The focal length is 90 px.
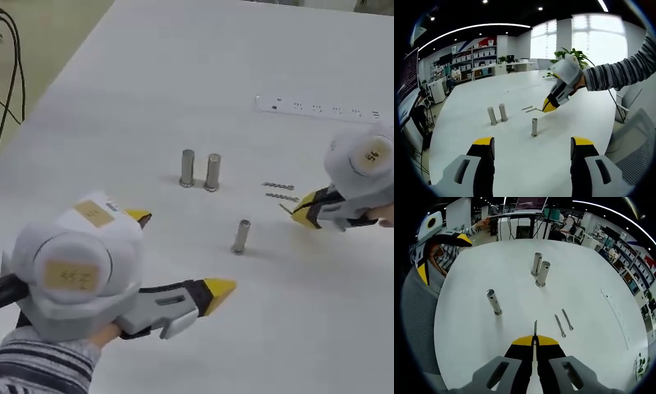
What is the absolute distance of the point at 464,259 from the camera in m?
0.279

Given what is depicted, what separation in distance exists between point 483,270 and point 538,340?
0.257m

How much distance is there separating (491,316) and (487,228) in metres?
5.435

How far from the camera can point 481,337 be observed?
0.448 feet

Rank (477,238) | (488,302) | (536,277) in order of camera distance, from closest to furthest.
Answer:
(488,302), (536,277), (477,238)

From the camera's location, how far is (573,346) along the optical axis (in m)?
0.144

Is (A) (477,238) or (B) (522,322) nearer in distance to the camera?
(B) (522,322)

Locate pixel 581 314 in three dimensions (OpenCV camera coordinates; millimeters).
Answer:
(130, 43, 190)

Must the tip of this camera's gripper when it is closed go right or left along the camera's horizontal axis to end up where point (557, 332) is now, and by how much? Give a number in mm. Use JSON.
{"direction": "right", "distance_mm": 52}

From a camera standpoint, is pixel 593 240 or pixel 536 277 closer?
pixel 536 277

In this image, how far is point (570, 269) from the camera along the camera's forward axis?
299 millimetres

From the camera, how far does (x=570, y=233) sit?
5.386 ft

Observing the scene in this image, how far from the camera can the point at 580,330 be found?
16.6 cm

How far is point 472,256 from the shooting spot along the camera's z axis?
291 mm

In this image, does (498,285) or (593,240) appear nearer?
(498,285)

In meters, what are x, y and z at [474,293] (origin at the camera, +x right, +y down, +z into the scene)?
(-0.143, -0.011, 0.191)

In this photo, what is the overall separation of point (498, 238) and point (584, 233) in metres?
2.855

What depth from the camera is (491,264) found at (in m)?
0.263

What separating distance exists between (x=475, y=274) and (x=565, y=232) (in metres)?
2.365

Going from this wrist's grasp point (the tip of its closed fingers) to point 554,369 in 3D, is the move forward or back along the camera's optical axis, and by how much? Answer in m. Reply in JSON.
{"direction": "back", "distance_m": 0.084}

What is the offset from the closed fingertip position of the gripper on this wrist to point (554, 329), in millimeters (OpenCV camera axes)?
(45, 4, 38)

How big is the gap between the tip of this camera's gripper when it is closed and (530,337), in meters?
0.023

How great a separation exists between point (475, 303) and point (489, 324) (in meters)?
0.065

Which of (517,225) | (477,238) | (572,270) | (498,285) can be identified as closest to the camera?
(498,285)

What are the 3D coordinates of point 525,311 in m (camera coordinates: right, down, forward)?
(-0.010, 0.030, 0.181)

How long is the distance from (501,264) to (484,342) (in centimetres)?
23.8

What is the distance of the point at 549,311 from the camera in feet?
0.612
